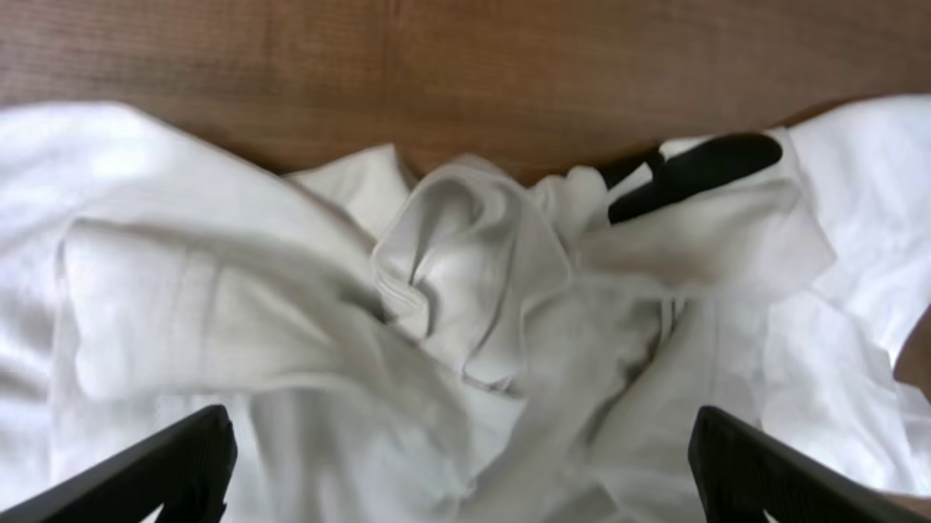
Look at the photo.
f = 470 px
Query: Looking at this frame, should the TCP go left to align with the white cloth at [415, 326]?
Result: Yes.
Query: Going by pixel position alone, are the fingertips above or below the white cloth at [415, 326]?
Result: Below.
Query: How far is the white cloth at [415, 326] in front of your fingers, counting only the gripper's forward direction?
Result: Approx. 5.3 cm.
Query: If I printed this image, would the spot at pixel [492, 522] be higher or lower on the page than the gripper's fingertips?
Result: Lower.
